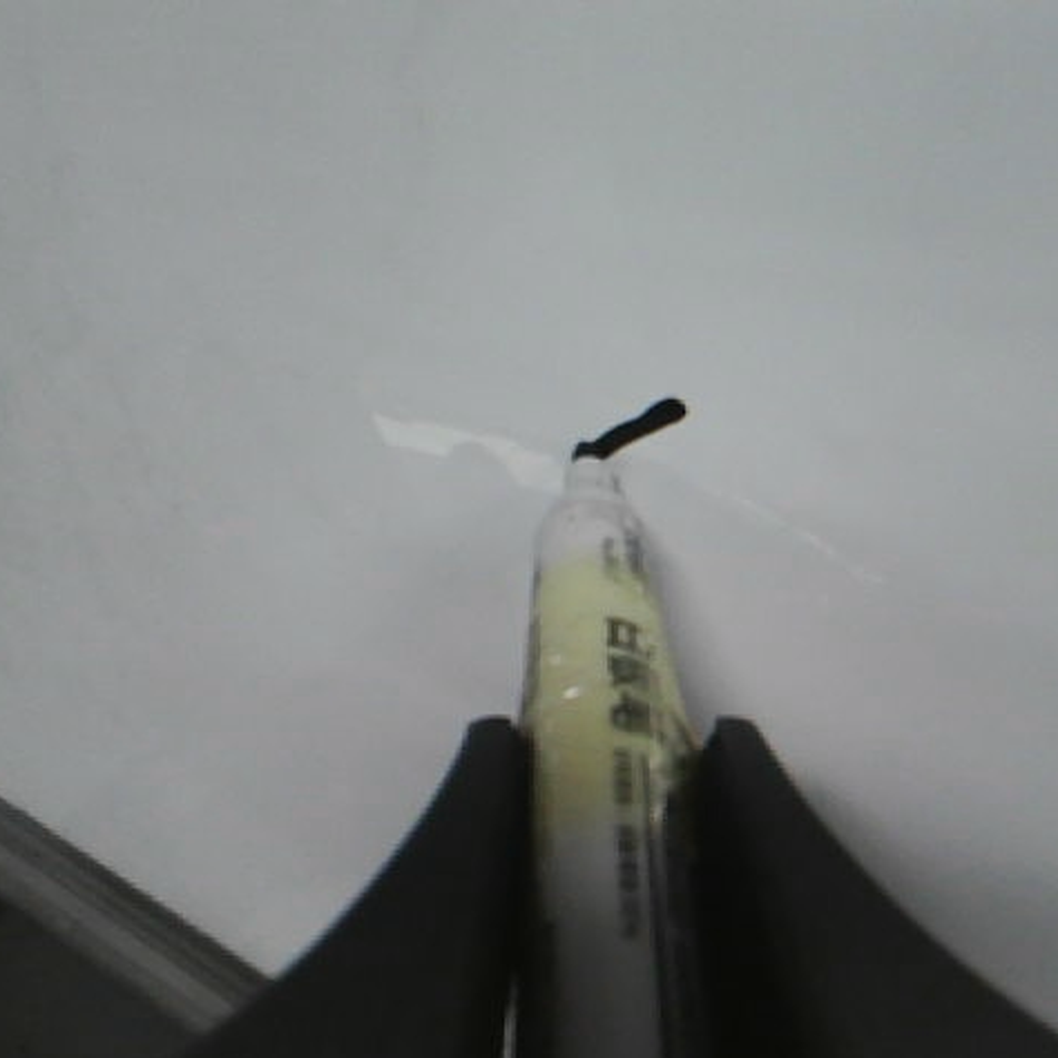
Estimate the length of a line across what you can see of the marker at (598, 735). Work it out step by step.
True size ≈ 1.6 cm
Edge pixels: (530, 735), (693, 735)
Size in the image = 693 − 530 = 163 px
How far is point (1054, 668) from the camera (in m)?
0.140
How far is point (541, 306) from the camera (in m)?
0.171
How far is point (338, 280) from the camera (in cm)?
18.9
